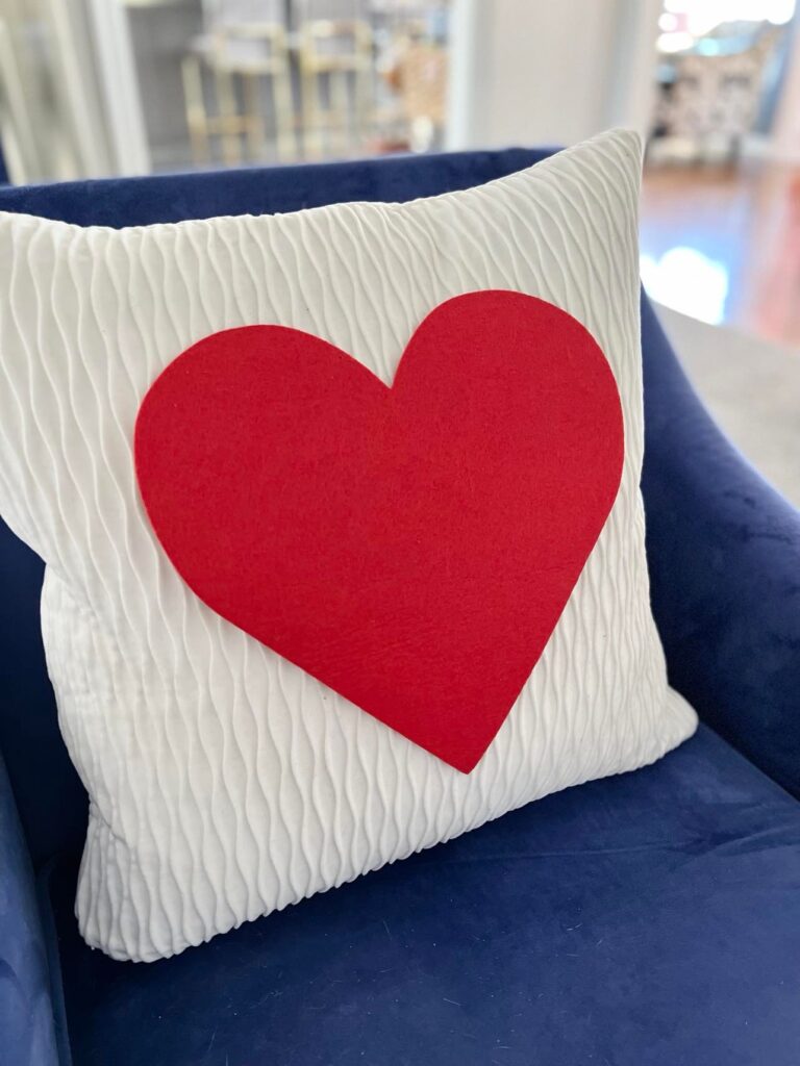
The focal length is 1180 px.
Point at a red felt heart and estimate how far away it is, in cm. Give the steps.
Pixel: (392, 500)
Edge pixels: (140, 479), (601, 522)
Size in pixels = sqrt((601 - 140)^2 + (522 - 479)^2) = 463 px
Physical size: about 32.0 cm
Distance = focal length * physical size / size in pixels = 1180 * 32.0 / 463 = 81.6 cm
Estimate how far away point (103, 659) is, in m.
0.806
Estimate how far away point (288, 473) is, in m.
0.808
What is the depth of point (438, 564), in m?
0.819
